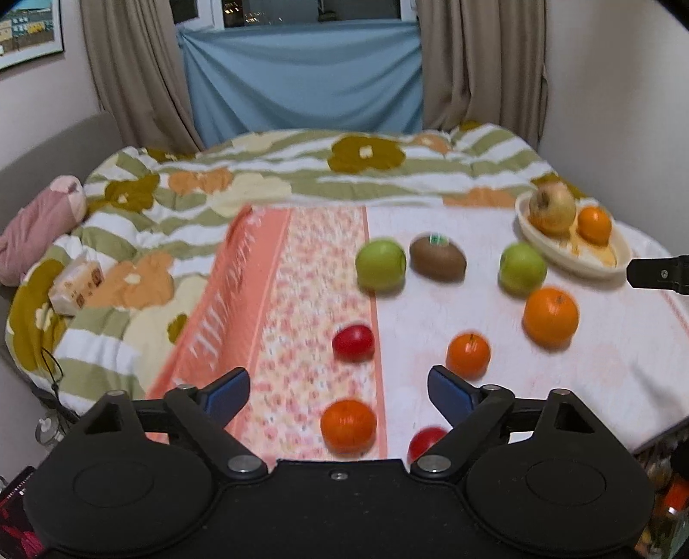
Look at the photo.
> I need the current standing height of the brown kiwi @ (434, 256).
~3.7 centimetres
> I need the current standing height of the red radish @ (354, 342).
~2.3 centimetres
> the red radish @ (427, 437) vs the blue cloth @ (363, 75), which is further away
the blue cloth
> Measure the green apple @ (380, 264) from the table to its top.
~4.7 centimetres
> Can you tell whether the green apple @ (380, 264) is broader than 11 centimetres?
no
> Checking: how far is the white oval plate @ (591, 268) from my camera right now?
~30.0 centimetres
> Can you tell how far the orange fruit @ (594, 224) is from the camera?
~35.5 centimetres
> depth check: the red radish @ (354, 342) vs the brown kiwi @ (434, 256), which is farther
the brown kiwi
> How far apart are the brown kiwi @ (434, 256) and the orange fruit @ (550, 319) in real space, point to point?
~13.7 centimetres
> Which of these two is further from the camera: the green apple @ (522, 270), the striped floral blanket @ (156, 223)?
the striped floral blanket
